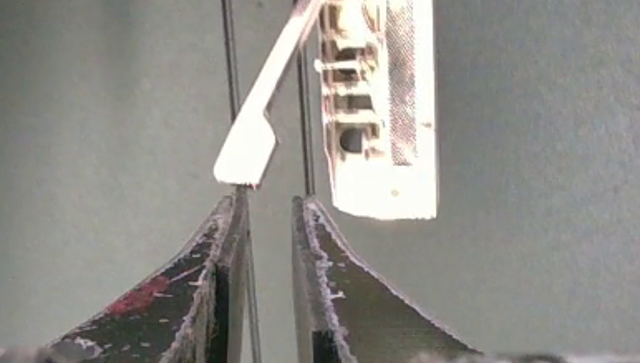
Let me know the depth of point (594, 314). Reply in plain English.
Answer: The distance from the camera to point (594, 314) is 20.4 centimeters.
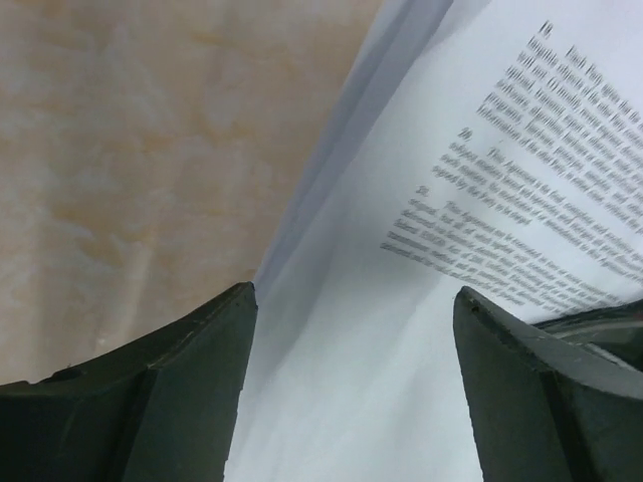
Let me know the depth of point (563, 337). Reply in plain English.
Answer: The distance from the camera to point (563, 337) is 17.7 centimeters.
